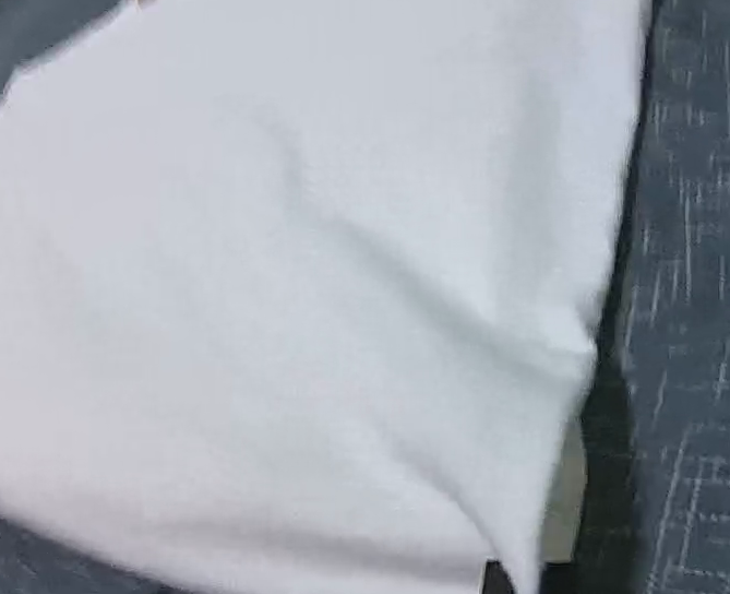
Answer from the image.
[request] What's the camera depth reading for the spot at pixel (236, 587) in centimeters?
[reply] 15.9
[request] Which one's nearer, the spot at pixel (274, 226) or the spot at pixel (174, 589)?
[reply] spot at pixel (174, 589)
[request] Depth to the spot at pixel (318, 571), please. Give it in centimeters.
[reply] 14.9
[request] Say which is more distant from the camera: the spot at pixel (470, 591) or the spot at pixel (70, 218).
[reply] spot at pixel (70, 218)
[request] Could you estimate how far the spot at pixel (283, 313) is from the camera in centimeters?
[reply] 19.6
